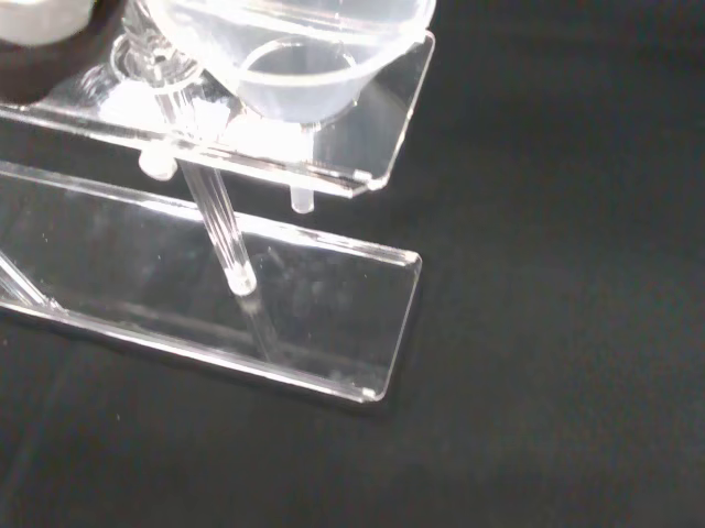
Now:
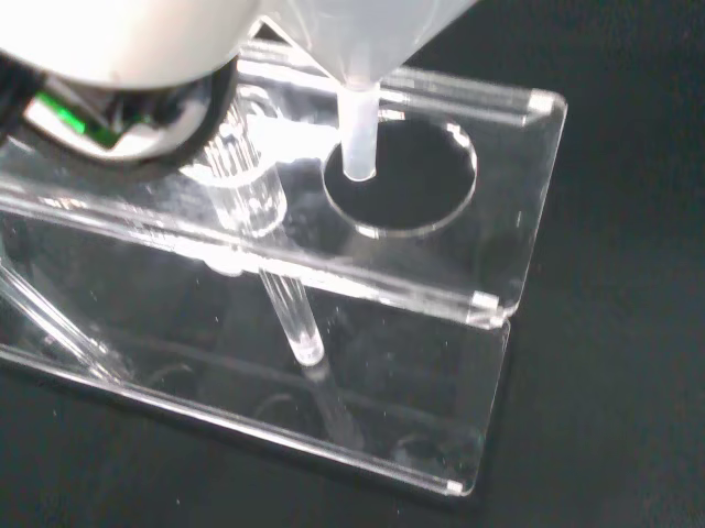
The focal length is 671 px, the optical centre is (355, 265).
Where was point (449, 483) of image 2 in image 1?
[364, 390]
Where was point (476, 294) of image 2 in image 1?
[356, 171]
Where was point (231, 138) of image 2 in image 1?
[161, 55]
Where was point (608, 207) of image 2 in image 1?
[510, 163]
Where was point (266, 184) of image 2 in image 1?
[189, 92]
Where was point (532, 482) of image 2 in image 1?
[435, 389]
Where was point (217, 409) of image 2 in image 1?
[158, 336]
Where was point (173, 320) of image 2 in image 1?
[118, 260]
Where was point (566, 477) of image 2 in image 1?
[465, 385]
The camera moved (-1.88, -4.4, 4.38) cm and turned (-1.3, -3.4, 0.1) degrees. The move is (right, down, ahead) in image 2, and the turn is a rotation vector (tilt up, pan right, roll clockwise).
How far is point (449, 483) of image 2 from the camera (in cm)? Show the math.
Match in image 1: (364, 390)
Lens distortion: small
Corrected for the turn = (364, 390) rotated by (1.3, 3.4, -0.1) degrees = (404, 375)
Shift in y = 375 - 483 = -108 px
Pixels from centre = 375 - 265 = 110 px
Depth = (focal length * move down - pixels from centre * move ahead) / shift = (671 * (-4.4) - 110 * 4.38) / (-108) = (-2952.4 - 481.8) / (-108) = -3434.2 / (-108) = 31.8 cm
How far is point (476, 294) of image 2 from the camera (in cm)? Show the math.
Match in image 1: (356, 171)
Lens distortion: small
Corrected for the turn = (356, 171) rotated by (1.3, 3.4, -0.1) degrees = (396, 155)
Shift in y = 155 - 294 = -139 px
Pixels from centre = 155 - 265 = -110 px
Depth = (focal length * move down - pixels from centre * move ahead) / shift = (671 * (-4.4) - (-110) * 4.38) / (-139) = (-2952.4 - (-481.8)) / (-139) = -2470.6 / (-139) = 17.8 cm
